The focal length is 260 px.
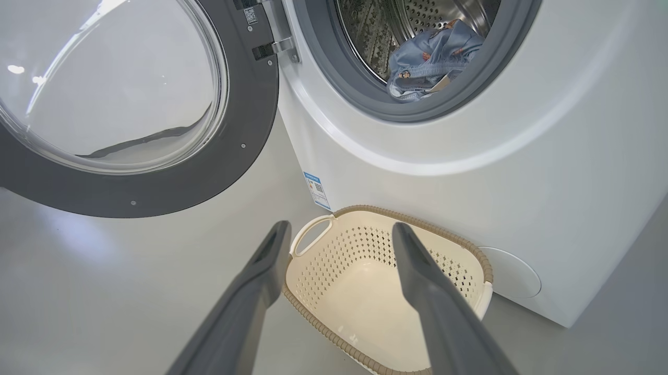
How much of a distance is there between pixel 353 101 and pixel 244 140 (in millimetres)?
204

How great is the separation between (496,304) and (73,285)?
3.483 ft

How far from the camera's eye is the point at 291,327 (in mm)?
452

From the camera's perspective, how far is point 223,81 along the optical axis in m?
0.396

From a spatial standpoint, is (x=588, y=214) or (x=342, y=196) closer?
(x=588, y=214)

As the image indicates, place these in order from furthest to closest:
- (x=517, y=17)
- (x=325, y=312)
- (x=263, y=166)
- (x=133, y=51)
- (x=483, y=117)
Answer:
(x=263, y=166) → (x=325, y=312) → (x=133, y=51) → (x=483, y=117) → (x=517, y=17)

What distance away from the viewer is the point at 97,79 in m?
0.319

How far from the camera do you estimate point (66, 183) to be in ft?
1.178

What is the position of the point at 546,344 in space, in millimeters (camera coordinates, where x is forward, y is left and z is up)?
(337, -293, -218)

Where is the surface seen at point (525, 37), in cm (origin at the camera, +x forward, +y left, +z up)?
(21.6, -16.8, 13.0)

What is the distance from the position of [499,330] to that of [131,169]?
1.998 feet

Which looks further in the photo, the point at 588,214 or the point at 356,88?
the point at 356,88

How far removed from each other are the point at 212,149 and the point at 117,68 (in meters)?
0.164

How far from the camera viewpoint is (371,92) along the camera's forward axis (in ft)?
1.292

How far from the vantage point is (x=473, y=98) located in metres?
0.278

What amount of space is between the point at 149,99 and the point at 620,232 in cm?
57.3

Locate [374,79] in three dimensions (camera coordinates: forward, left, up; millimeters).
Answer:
(418, -68, 175)

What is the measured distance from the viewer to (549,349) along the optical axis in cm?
33.2

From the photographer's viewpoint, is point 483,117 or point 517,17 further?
point 483,117

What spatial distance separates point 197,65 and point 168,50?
3.9 cm

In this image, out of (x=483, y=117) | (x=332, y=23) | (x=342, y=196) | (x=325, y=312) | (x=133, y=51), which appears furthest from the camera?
(x=342, y=196)

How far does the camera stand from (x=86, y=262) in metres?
0.774

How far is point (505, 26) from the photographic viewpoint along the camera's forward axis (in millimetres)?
217
